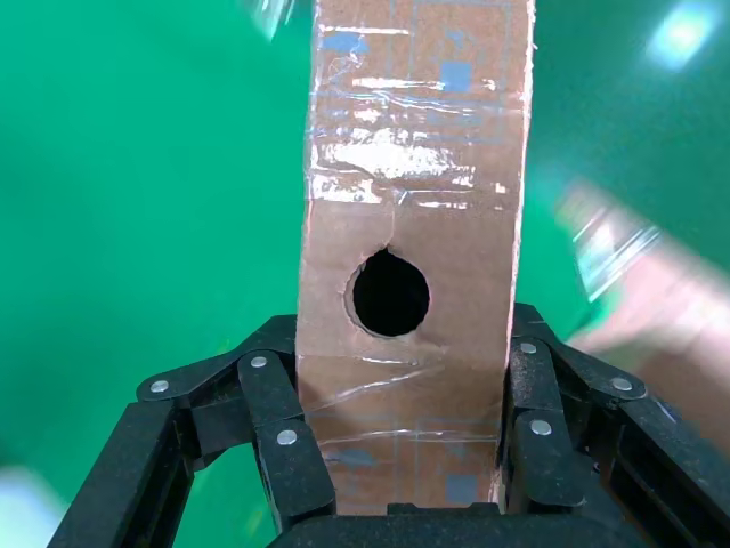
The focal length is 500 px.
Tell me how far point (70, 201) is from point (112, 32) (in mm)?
212

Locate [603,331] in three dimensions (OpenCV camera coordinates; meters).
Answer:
(0.241, 0.058, 0.491)

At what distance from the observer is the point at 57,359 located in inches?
21.44

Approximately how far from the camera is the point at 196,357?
20.80 inches

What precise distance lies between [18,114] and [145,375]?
35.1cm

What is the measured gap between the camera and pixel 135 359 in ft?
1.757

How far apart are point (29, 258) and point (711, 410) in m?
0.736

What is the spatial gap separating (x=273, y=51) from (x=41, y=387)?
0.449 metres

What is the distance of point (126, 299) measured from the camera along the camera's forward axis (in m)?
0.548

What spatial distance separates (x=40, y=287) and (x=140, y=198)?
147 mm

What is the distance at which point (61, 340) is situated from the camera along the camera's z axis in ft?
1.796

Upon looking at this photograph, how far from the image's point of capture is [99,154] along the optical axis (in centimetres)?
58.1

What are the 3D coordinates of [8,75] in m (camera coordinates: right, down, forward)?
(-0.427, -0.238, 0.612)

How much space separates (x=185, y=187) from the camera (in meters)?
0.563

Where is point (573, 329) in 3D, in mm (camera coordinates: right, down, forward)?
(211, 56, 494)

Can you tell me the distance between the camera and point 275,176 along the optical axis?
1.818 ft

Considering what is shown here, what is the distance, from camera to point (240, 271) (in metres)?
0.540

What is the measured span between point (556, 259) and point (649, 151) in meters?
0.159
